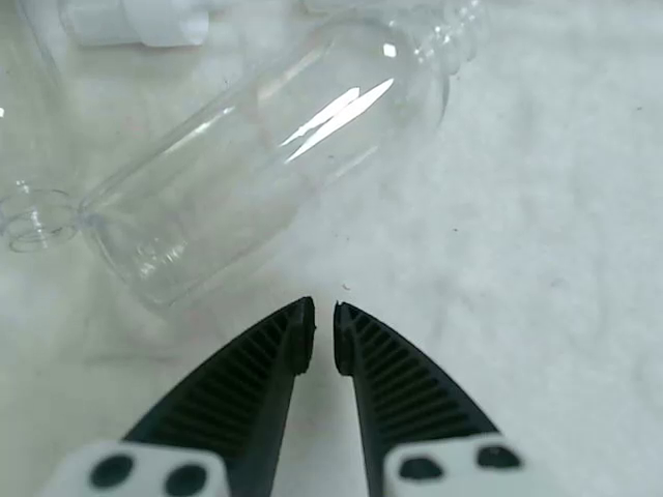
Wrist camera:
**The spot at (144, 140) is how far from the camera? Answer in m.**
Approximately 0.191 metres.

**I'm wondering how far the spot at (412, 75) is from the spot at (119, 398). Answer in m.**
About 0.171 metres, straight-line.

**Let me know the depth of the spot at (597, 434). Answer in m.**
It's roughly 0.178 metres from the lens.

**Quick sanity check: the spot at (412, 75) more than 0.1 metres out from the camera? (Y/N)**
Y

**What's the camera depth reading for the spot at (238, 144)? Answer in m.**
0.186 metres, roughly.

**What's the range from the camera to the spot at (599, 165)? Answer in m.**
I'd say 0.190 metres.

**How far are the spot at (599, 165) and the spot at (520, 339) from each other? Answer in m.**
Estimated: 0.078 metres.

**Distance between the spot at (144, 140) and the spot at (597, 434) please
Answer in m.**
Around 0.212 metres, point to point.

